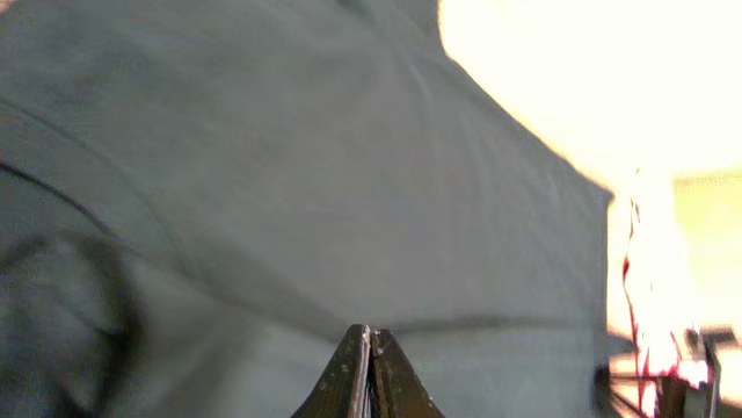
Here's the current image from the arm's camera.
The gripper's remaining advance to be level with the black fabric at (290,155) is 0.127 m.
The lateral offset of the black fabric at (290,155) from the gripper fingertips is 0.044 m to the left.
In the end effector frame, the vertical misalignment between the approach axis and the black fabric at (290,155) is 0.009 m up.
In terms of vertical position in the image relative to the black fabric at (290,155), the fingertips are further down.
